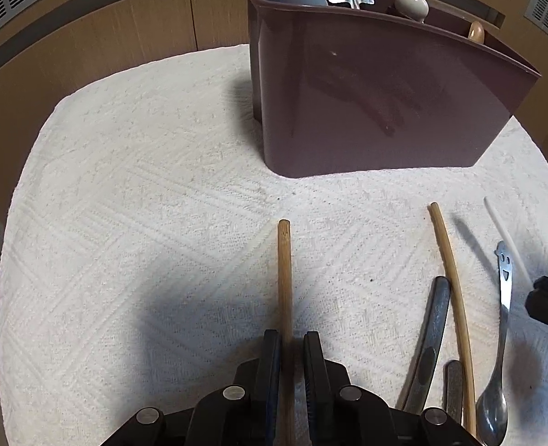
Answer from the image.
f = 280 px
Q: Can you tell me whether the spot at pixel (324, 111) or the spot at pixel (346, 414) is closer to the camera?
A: the spot at pixel (346, 414)
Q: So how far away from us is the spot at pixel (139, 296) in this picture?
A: 13.0 cm
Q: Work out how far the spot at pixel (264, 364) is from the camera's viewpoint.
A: 8.8 cm
